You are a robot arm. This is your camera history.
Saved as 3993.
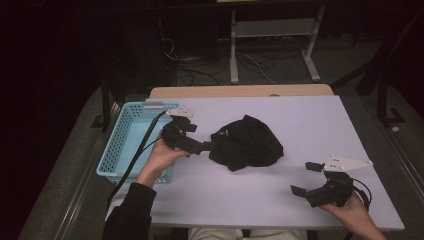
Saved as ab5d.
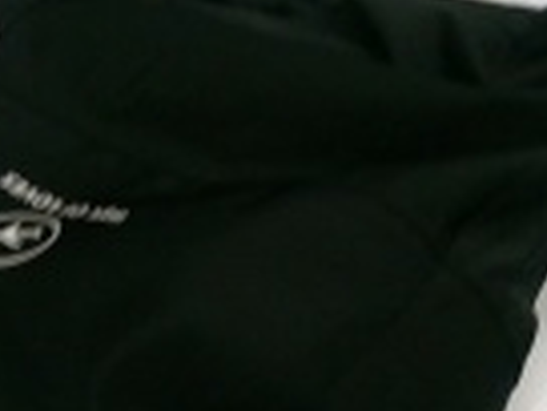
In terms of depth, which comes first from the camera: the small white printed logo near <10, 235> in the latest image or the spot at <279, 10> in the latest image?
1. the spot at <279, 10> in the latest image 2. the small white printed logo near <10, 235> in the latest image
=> 2.
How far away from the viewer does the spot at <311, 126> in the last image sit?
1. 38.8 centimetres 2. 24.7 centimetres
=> 2.
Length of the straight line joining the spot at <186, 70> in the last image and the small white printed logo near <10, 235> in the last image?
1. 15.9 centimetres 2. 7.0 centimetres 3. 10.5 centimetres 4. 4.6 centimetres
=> 2.
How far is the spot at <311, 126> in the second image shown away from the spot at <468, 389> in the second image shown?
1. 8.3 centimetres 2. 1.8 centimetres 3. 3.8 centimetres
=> 1.
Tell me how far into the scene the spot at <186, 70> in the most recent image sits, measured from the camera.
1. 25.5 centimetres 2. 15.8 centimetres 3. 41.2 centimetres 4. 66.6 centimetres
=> 1.
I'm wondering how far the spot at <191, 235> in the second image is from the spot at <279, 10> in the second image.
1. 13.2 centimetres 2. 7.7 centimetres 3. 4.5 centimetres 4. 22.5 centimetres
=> 1.
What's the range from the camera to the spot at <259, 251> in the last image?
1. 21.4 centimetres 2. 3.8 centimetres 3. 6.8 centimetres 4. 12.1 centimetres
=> 1.
